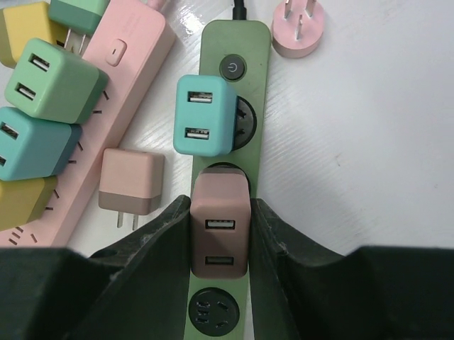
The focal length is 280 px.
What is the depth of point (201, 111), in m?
0.137
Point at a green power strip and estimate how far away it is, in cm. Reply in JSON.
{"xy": [245, 39], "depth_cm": 17.6}
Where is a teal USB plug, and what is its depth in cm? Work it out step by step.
Pixel: (207, 99)
Opposite edges: (202, 156), (208, 76)
Size in pixels = sqrt((208 - 202)**2 + (156 - 76)**2) = 80 px
Real size ~ 3.9 cm
Distance from the camera = focal length * real size / size in pixels = 280 * 3.9 / 80 = 13.7 cm
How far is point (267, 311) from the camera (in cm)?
8.6
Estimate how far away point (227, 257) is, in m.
0.120
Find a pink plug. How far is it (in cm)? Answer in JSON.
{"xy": [299, 19], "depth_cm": 17.9}
